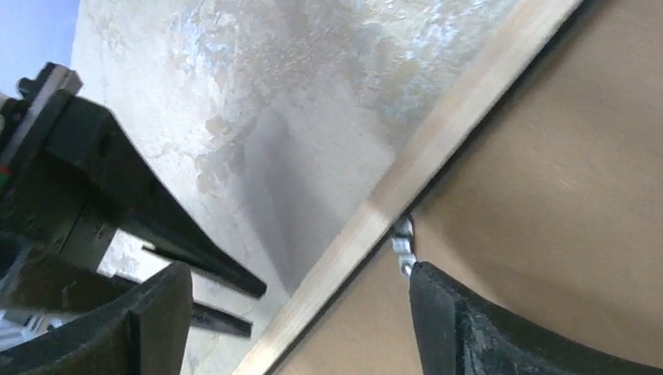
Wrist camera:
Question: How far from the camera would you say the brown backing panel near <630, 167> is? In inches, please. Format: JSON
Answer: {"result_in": 5}

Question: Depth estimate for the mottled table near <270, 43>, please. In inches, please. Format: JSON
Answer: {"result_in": 10}

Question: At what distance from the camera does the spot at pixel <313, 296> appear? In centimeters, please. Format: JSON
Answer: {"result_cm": 20}

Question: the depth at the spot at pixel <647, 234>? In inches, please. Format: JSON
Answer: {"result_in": 5}

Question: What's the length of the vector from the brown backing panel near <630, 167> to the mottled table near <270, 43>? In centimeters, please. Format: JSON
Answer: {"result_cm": 17}

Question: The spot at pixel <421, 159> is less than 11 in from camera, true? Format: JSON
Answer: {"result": true}

